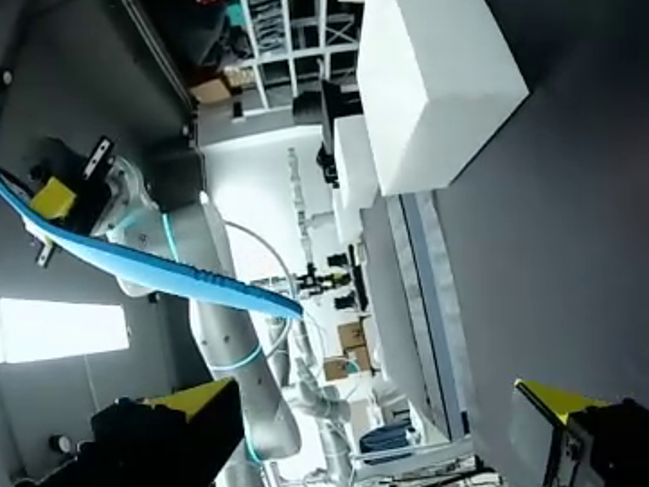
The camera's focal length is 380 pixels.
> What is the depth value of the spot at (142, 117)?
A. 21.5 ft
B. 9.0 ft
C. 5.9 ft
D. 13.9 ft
D.
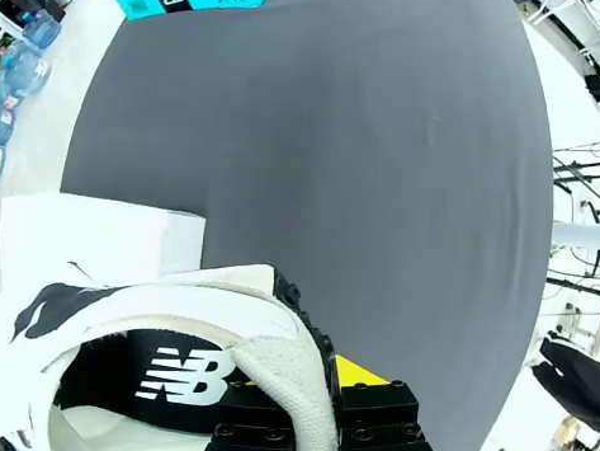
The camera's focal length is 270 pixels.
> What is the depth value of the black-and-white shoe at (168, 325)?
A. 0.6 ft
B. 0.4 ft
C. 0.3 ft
C.
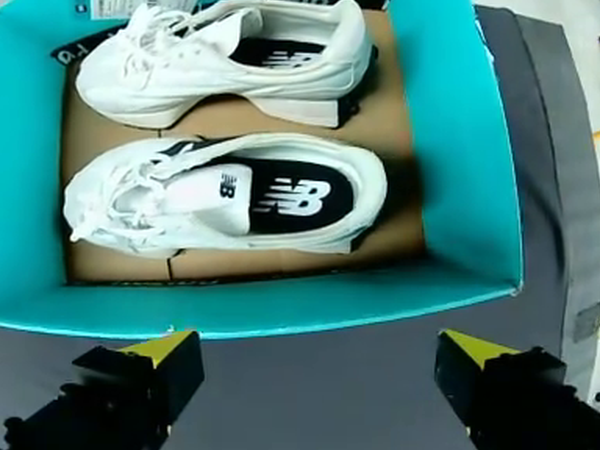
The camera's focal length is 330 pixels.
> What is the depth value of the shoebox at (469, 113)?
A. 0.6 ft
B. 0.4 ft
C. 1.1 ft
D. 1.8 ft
A.
